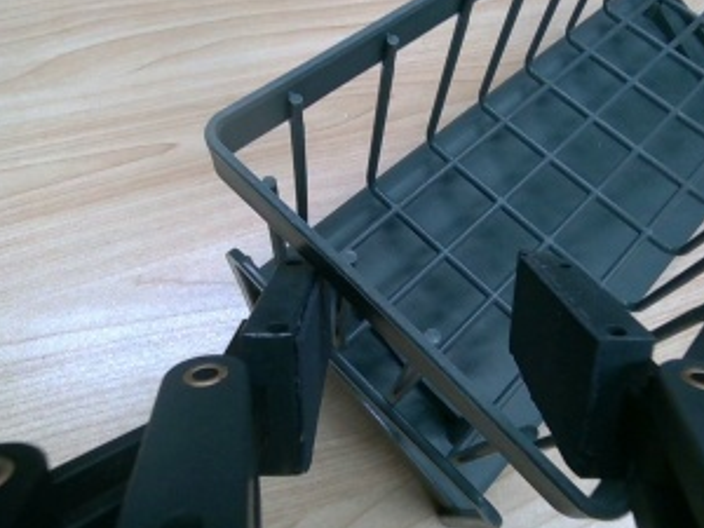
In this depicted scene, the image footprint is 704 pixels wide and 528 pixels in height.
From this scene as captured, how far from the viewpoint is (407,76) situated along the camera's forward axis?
0.243m

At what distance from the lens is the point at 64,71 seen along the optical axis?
0.232 meters

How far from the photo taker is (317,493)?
16.3cm

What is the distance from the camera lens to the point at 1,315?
0.597ft

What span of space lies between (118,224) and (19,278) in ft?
0.125

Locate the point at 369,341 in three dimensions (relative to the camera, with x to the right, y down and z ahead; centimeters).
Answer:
(0.6, 2.6, 17.1)

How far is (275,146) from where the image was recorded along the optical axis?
0.221 metres

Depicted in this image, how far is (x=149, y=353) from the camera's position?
179mm

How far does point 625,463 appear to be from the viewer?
2.86 inches

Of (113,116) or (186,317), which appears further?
(113,116)

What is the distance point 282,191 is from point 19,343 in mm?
108

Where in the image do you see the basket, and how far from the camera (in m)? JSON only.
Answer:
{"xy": [578, 134], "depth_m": 0.198}

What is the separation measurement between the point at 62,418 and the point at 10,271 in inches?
2.37

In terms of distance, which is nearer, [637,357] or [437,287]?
[637,357]

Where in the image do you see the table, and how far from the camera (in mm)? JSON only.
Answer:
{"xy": [50, 123], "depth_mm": 219}

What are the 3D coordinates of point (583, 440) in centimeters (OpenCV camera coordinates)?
(3.4, 2.6, 7.3)

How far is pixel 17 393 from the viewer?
171 millimetres

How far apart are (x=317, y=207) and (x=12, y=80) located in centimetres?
14.8

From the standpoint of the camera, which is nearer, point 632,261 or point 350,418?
point 350,418
